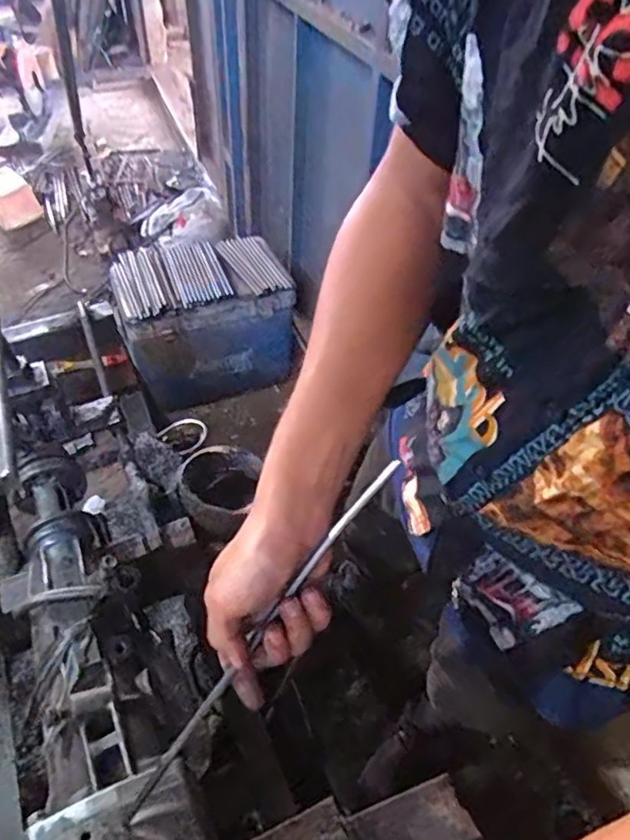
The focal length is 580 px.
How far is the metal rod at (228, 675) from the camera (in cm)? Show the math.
Edge pixels: (389, 464), (120, 828)
True size: about 31.1 cm
Size in pixels = sqrt((389 - 120)^2 + (828 - 464)^2) = 453 px
Distance = focal length * true size / size in pixels = 580 * 31.1 / 453 = 39.8 cm
